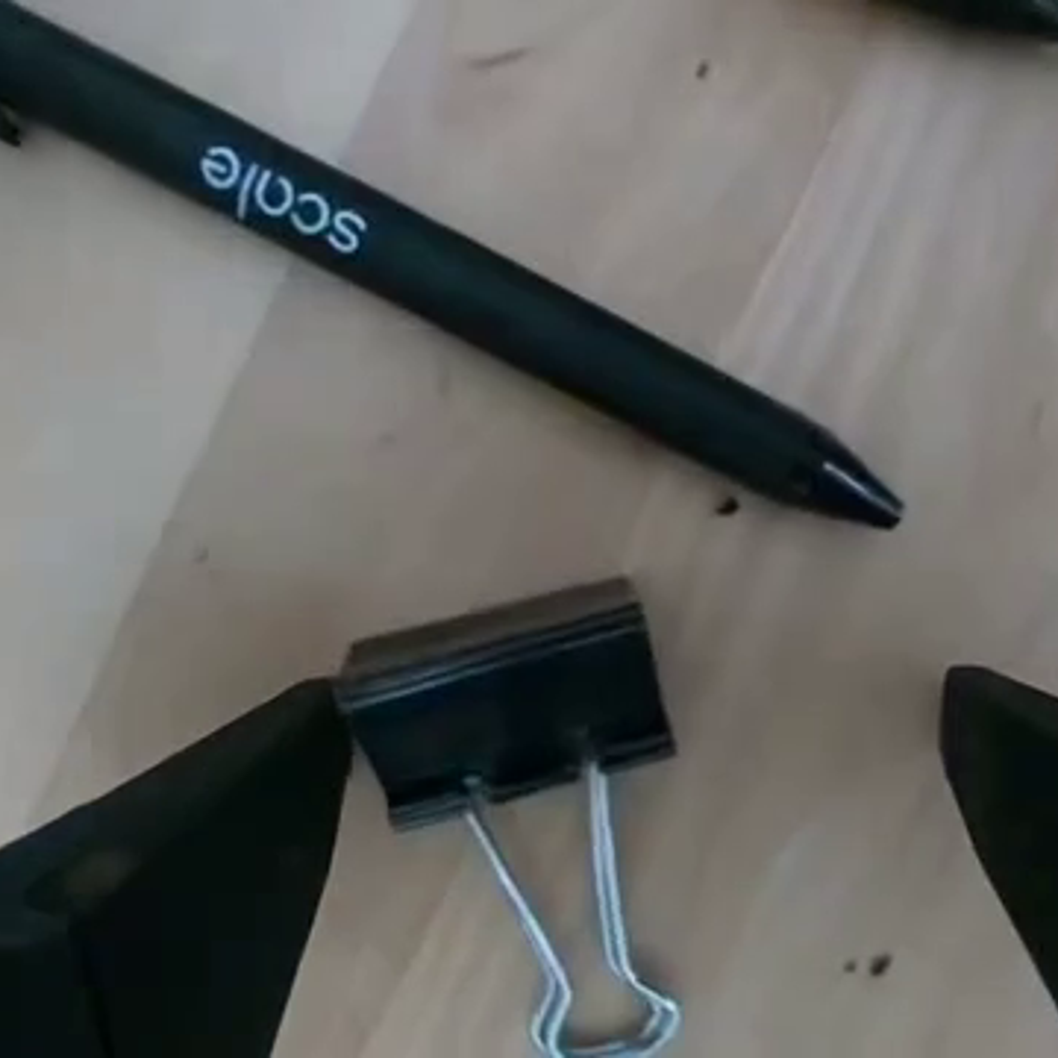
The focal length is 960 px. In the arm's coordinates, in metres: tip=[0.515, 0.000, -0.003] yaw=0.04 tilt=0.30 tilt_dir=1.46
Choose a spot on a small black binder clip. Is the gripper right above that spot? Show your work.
Small black binder clip: pixel (495, 697)
Spot straight below the gripper: (633, 705)
Offset right in the image ≈ -0.016 m
Offset up in the image ≈ 0.004 m
Image right, in the arm's axes = (cos(yaw), sin(yaw)) = (cos(0.04), sin(0.04)) = (0.999, 0.040)
Image up, in the arm's axes = (-sin(yaw), cos(yaw)) = (-0.040, 0.999)
Move = offset right × image right + offset up × image up = -0.016 × (0.999, 0.040) + 0.004 × (-0.040, 0.999) = (-0.016, 0.003) m
New position = tip + move = (0.515, 0.000) + (-0.016, 0.003) = (0.499, 0.003) m
Length of the move = √((-0.016)² + 0.003²) = 0.016 m
Lined up (within 0.02 m)? 0.016 < 0.02, so yes
